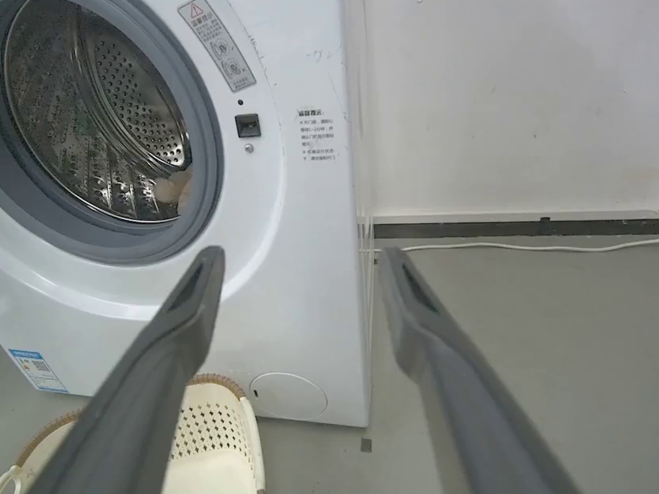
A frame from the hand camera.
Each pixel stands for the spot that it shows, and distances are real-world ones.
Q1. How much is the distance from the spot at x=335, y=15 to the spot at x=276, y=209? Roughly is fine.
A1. 186 millimetres.

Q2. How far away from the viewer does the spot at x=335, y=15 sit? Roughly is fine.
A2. 288 millimetres.

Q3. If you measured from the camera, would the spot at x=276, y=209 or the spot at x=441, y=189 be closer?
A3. The spot at x=276, y=209.

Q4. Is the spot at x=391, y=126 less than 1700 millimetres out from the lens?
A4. Yes.

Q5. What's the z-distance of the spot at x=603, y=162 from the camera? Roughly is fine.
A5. 862 millimetres.

